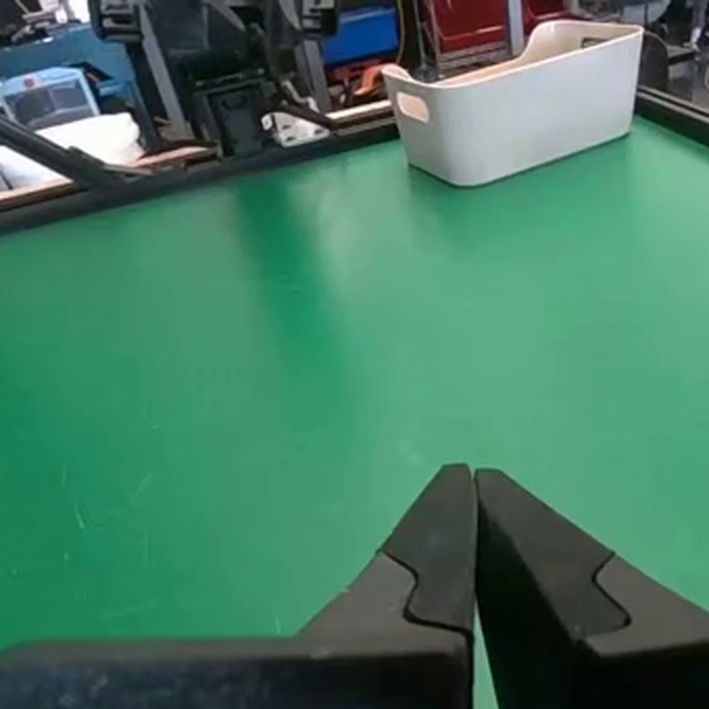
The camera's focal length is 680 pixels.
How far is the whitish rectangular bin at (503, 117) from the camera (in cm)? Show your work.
Real span ~ 19.7 cm
Edges: (402, 134), (637, 68)
Span in the image = sqrt((637 - 402)**2 + (134 - 68)**2) = 244 px
Distance from the camera = focal length * real span / span in the image = 680 * 19.7 / 244 = 54.9 cm
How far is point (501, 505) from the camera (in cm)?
9.0
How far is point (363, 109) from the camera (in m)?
0.719
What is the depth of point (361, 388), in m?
0.342
